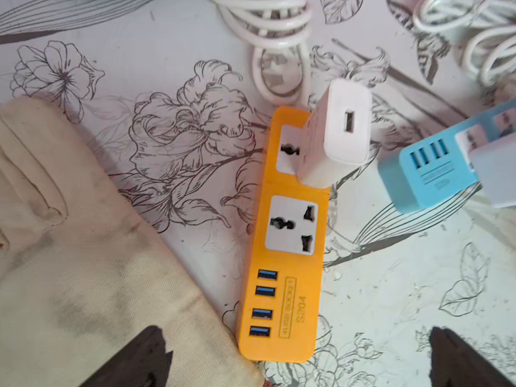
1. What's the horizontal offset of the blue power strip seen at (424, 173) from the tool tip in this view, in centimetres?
9.8 cm right, roughly.
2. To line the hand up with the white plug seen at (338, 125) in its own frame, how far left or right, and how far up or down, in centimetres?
Aligning the claw with the white plug seen at (338, 125) in the end effector's frame takes 2.0 cm right and 4.3 cm up.
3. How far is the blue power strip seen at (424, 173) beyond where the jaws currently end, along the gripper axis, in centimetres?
The blue power strip seen at (424, 173) is 14.6 cm ahead.
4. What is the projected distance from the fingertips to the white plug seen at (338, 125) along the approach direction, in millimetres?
Still 87 mm.
